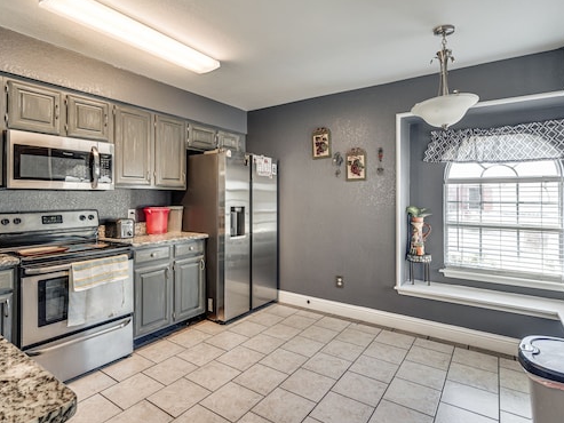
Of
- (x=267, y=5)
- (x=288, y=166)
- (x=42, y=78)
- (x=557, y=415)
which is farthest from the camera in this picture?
(x=288, y=166)

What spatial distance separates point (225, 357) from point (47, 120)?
240cm

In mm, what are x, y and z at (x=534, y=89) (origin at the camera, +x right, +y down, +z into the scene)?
(2085, -1010, 2876)

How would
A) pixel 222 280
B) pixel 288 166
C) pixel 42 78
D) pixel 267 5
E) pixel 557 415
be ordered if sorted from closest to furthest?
pixel 557 415, pixel 267 5, pixel 42 78, pixel 222 280, pixel 288 166

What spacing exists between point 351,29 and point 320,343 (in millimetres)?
2668

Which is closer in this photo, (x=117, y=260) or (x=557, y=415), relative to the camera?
(x=557, y=415)

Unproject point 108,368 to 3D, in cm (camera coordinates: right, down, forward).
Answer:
(-137, 124, 264)

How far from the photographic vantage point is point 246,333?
3387mm

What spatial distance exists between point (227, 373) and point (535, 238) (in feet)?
9.83

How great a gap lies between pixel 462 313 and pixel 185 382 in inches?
99.0

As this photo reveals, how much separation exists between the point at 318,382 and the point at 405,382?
2.09ft

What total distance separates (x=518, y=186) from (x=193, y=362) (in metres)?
3.35

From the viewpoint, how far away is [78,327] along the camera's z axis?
250 centimetres

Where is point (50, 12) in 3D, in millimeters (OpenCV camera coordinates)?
(-1502, -1295, 2104)

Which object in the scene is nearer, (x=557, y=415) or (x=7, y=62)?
(x=557, y=415)

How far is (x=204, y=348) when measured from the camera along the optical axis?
3032 mm

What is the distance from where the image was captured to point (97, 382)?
2.45 m

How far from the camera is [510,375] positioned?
269 cm

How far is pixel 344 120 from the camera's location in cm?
387

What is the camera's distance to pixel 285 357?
2914 mm

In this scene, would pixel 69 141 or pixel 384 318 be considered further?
pixel 384 318

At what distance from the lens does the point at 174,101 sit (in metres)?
3.57

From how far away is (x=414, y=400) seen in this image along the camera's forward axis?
2.35 m
